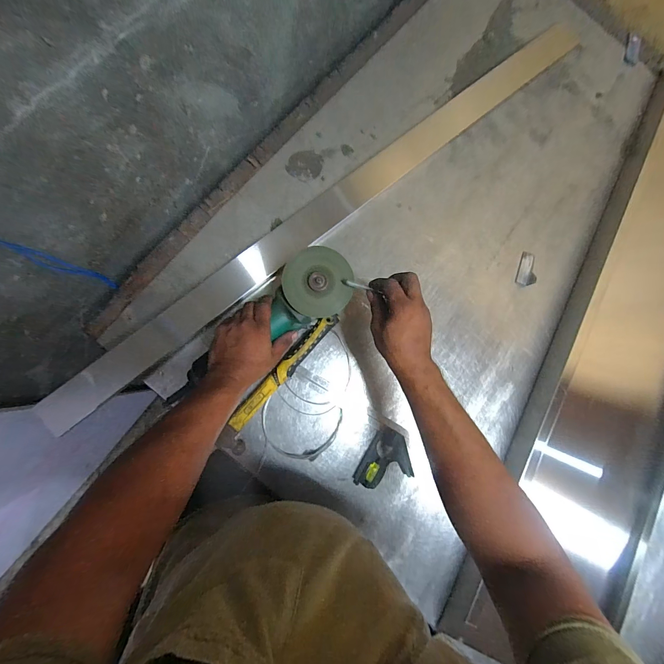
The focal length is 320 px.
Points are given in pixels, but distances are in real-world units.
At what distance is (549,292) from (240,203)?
0.592 metres

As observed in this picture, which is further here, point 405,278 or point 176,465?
point 405,278

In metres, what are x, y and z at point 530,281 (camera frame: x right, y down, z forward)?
(0.372, -0.094, 0.599)

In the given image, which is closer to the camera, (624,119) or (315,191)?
(315,191)

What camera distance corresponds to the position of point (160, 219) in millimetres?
563

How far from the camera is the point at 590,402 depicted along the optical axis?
2.117ft

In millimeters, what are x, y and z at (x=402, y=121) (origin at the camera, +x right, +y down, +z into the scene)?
(131, -393, 599)

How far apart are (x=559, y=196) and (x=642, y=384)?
1.295 ft

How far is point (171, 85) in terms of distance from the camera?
409 mm

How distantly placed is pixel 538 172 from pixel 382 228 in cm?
34.6

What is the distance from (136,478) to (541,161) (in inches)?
32.73

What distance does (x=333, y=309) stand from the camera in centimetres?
47.6

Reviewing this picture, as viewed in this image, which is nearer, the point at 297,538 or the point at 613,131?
the point at 297,538

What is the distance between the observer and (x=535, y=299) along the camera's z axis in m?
0.603

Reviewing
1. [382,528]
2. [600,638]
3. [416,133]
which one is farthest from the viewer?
[416,133]

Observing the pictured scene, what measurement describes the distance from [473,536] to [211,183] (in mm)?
677

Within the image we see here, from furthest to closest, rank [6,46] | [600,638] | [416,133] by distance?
[416,133] → [6,46] → [600,638]

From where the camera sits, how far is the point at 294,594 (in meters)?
0.232

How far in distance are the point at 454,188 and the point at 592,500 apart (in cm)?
64.5

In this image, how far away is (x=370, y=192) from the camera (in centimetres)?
58.0

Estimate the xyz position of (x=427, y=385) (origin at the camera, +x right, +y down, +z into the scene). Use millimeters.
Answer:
(116, 65, 388)

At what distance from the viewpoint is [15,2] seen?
250 mm

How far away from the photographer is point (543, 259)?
1.995ft
